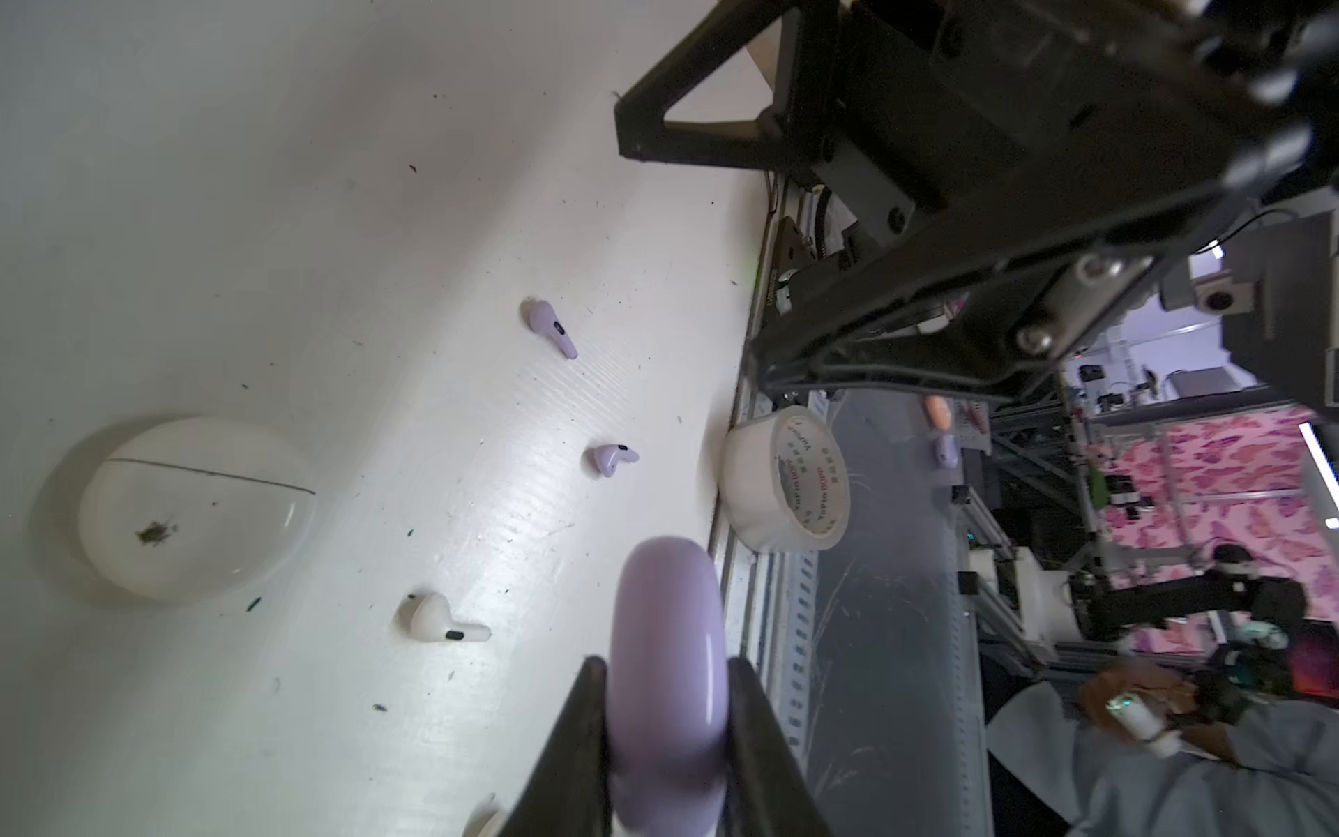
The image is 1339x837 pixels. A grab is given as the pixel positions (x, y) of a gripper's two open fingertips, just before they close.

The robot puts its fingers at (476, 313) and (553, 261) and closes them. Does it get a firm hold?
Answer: No

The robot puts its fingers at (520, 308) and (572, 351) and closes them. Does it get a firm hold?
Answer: No

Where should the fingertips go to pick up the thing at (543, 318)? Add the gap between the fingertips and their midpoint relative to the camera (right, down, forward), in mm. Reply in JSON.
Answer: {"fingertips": [[533, 356], [567, 317]], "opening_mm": 33, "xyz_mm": [-63, -40, 248]}

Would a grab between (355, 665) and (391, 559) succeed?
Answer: No

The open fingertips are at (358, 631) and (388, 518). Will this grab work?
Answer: No

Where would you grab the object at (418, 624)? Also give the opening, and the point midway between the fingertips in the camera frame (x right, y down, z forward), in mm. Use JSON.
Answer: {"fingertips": [[445, 672], [462, 566]], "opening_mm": 37, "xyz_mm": [-87, 75, 188]}

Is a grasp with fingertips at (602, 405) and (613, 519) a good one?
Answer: Yes

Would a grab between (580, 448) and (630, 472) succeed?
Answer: No

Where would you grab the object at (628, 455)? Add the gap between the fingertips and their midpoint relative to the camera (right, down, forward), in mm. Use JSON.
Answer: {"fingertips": [[608, 430], [616, 490]], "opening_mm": 32, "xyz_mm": [-32, 22, 261]}

